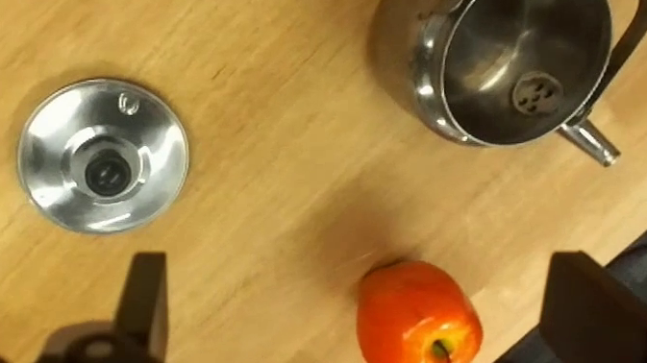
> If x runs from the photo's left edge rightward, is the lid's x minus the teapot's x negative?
yes
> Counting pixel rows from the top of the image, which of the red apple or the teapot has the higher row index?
the red apple
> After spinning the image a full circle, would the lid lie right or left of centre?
left
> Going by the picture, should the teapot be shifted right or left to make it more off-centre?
right
